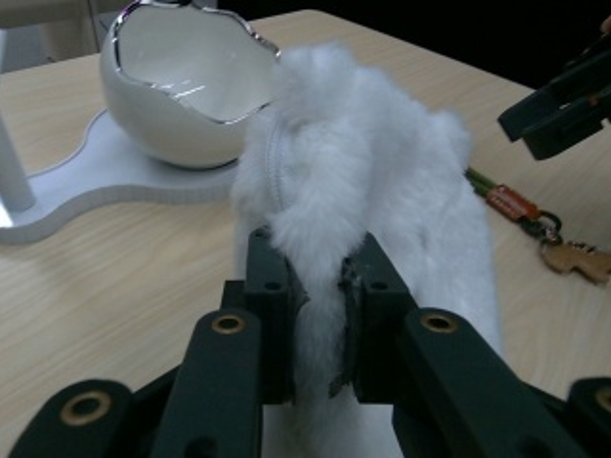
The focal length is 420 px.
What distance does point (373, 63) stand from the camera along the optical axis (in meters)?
0.56

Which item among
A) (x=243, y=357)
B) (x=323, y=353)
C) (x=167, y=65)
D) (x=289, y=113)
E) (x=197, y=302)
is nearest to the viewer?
(x=243, y=357)

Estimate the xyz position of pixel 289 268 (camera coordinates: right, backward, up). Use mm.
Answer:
(-4, -94, -9)

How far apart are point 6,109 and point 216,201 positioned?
0.24 metres

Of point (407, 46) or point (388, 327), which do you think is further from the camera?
point (407, 46)

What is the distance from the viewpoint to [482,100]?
0.52m

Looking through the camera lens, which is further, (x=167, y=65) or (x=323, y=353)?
(x=167, y=65)

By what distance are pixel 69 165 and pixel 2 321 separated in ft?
0.43

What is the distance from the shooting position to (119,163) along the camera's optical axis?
1.011ft

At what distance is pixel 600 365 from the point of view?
255 millimetres

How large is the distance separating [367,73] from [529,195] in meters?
0.30

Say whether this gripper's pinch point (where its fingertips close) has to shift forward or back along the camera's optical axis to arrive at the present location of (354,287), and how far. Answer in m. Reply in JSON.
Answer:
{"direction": "back", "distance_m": 0.029}

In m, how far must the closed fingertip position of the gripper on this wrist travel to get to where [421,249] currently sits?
0.05

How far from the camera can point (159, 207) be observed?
11.82 inches

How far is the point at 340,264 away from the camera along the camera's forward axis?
94 millimetres

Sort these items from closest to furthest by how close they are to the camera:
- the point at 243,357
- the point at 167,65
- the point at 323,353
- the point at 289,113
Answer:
the point at 243,357 < the point at 323,353 < the point at 289,113 < the point at 167,65

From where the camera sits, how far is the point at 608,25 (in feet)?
1.00

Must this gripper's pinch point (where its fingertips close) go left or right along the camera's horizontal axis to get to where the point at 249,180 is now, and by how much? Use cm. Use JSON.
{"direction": "left", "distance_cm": 1.9}

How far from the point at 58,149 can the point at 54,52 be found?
1928mm

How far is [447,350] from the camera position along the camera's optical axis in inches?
2.52

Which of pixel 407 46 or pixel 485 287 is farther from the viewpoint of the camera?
pixel 407 46

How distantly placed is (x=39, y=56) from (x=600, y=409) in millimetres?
2417

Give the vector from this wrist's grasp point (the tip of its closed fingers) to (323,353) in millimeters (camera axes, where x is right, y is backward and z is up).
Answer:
(3, 25, -19)

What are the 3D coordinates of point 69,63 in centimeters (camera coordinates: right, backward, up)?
(-26.5, -44.6, 18.6)

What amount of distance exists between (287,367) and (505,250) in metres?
0.28

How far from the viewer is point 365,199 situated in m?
0.11

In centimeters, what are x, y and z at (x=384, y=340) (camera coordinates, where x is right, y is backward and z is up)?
(1.5, -7.9, -2.1)
